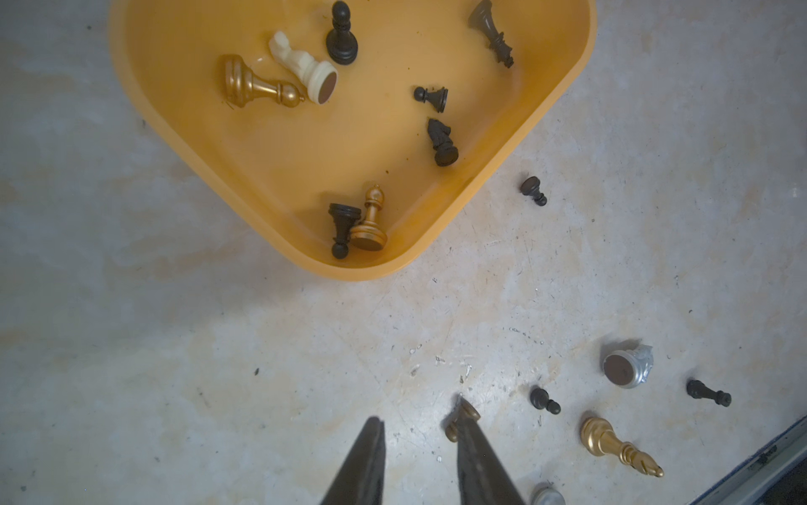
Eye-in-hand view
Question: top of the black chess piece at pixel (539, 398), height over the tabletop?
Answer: It reaches 2.1 cm.

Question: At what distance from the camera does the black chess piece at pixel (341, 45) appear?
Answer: Around 18.5 cm.

